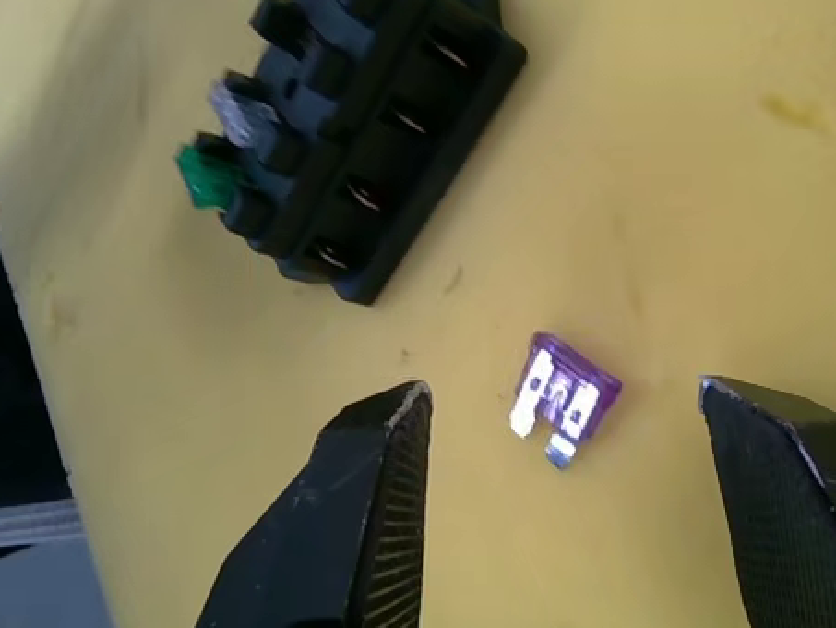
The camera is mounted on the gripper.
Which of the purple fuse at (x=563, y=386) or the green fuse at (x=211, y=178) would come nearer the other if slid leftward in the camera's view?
the purple fuse

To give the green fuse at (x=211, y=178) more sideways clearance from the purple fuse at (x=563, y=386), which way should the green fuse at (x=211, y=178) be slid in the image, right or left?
left

